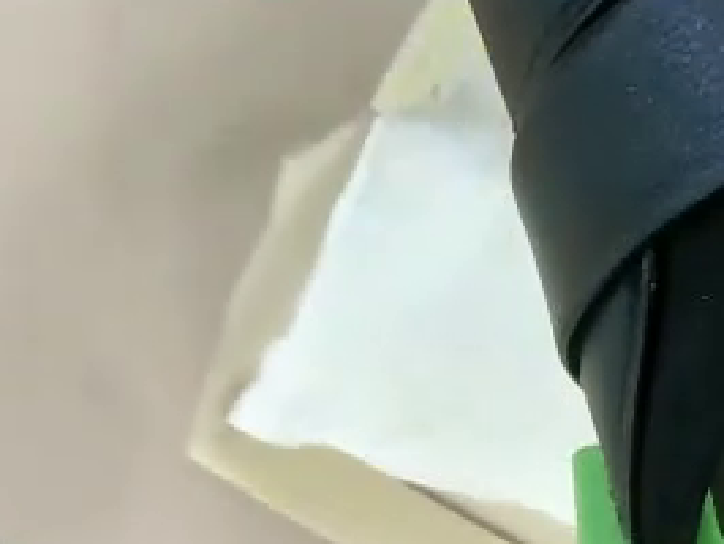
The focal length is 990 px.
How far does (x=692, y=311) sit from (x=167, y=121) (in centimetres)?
38.3

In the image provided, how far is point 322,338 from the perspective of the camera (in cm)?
33.8

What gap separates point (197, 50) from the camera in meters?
0.431

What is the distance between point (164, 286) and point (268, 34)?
133 mm

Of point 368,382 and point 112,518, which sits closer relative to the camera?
point 368,382

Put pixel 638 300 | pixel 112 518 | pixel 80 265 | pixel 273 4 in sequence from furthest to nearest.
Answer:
pixel 112 518, pixel 80 265, pixel 273 4, pixel 638 300

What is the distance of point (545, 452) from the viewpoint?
375 millimetres

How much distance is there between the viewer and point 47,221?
476 mm

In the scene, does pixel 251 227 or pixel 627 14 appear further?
pixel 251 227

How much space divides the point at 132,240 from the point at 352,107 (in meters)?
0.128

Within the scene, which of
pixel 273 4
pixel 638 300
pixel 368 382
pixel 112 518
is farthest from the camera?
pixel 112 518

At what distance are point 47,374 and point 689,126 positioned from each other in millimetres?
469

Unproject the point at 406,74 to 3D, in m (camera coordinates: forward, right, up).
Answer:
(0.297, 0.013, 0.060)

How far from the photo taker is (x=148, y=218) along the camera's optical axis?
0.463 m

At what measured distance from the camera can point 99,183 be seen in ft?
1.519

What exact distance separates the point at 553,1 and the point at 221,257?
0.372m

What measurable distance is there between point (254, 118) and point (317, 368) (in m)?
0.137

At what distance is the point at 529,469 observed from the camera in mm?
380

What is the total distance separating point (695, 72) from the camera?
8.7 centimetres

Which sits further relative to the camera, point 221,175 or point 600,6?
point 221,175

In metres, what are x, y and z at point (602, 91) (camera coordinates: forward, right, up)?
(0.095, 0.024, 0.018)

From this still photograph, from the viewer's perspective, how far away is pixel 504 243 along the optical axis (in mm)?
324

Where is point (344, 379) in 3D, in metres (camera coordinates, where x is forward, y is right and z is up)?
(0.355, -0.007, -0.039)
